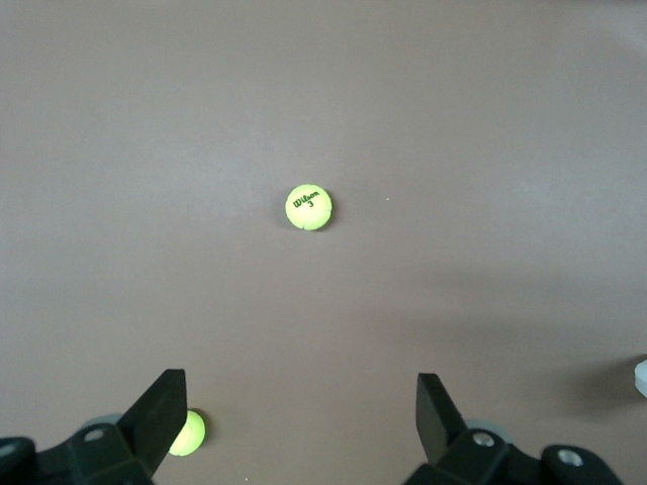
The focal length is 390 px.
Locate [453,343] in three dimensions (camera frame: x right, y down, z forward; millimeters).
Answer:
(203, 154, 627)

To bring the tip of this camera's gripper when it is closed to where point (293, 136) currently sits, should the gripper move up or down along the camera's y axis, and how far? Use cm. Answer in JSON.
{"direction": "up", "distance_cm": 23.7}

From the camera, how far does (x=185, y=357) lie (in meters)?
0.66

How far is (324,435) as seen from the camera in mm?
652

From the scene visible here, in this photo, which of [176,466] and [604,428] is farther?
[176,466]

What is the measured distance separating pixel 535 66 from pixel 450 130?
158 millimetres

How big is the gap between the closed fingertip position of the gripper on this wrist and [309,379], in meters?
0.51

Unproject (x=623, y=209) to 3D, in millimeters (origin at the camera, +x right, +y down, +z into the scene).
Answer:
(455, -57, 596)

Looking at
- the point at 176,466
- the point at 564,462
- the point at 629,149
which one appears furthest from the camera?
the point at 176,466

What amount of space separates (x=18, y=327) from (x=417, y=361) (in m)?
0.68

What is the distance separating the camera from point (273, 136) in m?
0.62

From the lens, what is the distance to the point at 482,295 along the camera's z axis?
0.62m

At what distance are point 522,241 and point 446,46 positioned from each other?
32.3 cm

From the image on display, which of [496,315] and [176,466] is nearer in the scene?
[496,315]

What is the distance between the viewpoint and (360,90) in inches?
23.99

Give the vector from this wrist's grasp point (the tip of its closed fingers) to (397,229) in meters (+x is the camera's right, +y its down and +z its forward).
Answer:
(0.123, -0.089, 0.456)

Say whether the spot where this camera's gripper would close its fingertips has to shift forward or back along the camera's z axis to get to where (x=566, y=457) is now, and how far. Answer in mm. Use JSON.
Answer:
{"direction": "back", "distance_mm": 67}

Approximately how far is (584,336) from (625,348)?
2.51 inches

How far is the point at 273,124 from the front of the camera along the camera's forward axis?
62.2 centimetres

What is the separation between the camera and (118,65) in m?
0.63

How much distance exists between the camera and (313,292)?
0.64 metres

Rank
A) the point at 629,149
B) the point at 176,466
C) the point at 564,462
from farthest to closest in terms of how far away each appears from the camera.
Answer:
the point at 176,466
the point at 629,149
the point at 564,462

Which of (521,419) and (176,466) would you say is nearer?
(521,419)

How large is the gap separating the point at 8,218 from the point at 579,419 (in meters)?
1.00

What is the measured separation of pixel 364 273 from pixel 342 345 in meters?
0.12

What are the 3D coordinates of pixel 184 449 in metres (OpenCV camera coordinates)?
(-0.227, 0.323, 0.621)

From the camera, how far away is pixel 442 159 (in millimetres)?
609
